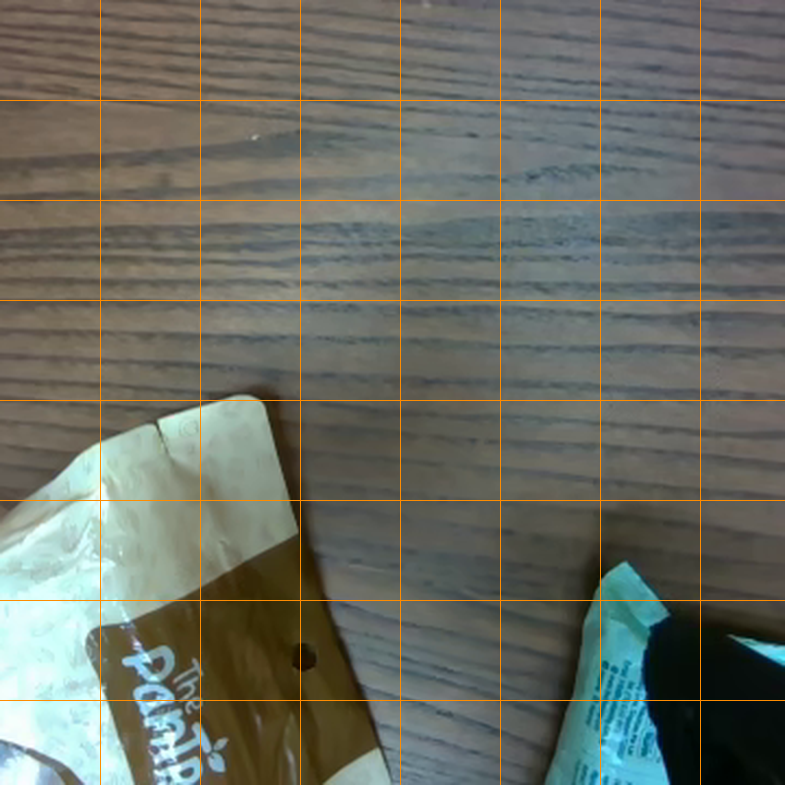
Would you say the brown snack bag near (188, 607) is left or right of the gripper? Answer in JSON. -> {"answer": "left"}
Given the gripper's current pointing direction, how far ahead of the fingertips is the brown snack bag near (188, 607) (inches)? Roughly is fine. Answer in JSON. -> {"answer_in": 3}
